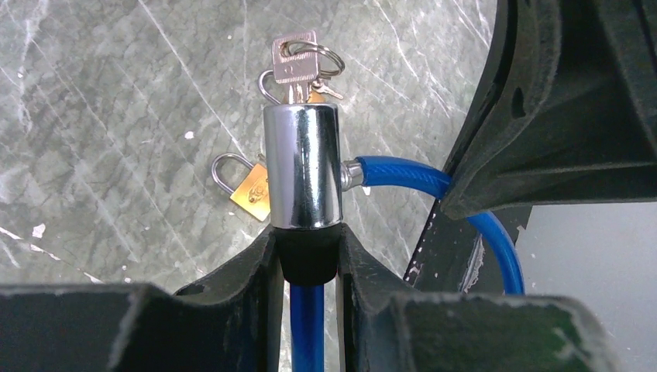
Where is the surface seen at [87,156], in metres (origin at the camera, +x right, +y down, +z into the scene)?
(-0.165, -0.021, 0.227)

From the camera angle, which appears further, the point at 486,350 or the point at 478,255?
the point at 478,255

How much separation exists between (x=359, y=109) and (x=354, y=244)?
0.240 meters

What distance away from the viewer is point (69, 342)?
0.101ft

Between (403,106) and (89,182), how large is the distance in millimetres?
288

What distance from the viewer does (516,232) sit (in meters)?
0.382

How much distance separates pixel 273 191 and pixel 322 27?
275mm

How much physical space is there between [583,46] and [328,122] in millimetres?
68

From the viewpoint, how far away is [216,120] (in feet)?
0.885

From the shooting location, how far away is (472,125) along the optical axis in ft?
0.422

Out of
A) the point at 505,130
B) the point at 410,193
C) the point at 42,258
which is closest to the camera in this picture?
the point at 505,130

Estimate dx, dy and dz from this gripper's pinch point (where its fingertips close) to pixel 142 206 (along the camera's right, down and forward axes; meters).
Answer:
(-0.124, -0.004, 0.086)

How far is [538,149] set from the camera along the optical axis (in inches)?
4.51

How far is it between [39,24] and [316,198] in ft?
0.858

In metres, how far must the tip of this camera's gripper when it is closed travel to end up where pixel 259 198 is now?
0.119

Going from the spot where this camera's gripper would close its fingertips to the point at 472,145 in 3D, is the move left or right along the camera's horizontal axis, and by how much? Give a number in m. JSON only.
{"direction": "right", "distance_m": 0.061}

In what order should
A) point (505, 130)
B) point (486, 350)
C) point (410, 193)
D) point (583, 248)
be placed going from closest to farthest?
point (486, 350), point (505, 130), point (410, 193), point (583, 248)

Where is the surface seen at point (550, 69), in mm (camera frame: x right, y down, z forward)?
(49, -26, 73)

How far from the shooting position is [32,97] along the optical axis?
22.1 cm

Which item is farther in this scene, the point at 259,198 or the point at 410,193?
the point at 410,193

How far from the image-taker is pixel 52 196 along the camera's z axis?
0.214m

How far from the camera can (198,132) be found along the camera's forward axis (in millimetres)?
262

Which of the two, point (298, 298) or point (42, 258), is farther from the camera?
point (42, 258)

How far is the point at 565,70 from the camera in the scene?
3.16 inches

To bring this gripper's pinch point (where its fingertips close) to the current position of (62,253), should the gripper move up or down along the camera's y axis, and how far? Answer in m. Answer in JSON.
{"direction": "down", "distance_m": 0.024}

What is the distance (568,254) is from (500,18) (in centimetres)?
42.3

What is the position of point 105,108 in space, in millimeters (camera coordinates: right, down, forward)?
(-159, -57, 238)
